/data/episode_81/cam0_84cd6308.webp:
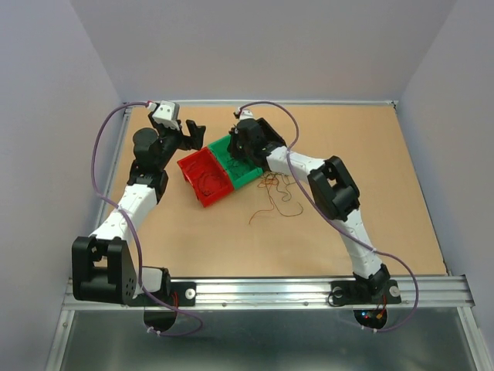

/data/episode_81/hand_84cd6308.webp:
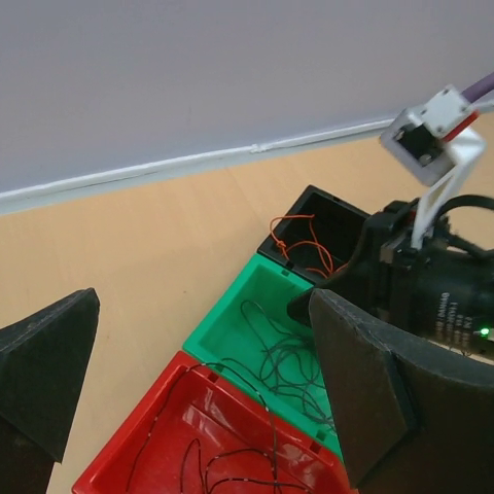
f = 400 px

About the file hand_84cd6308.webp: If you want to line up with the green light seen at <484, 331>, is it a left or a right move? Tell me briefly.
Should be right.
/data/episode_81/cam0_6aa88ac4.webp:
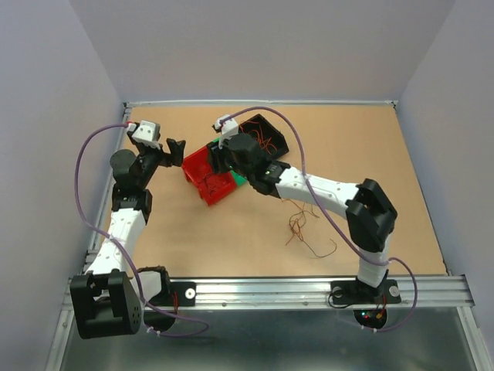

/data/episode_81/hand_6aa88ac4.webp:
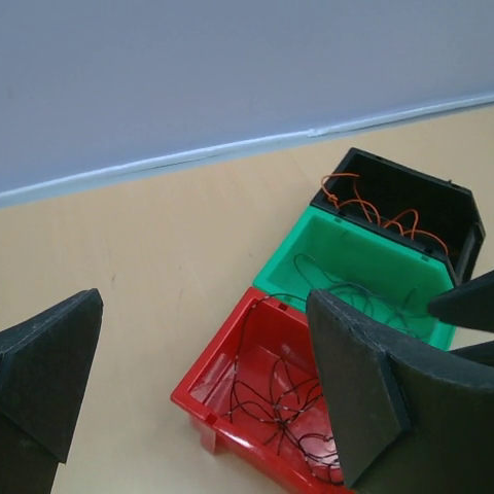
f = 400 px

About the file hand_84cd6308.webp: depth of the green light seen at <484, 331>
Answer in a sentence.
I'd say 20.4 cm.
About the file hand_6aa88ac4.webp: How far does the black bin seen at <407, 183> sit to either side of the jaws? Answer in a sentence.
My estimate is 22.3 cm right.
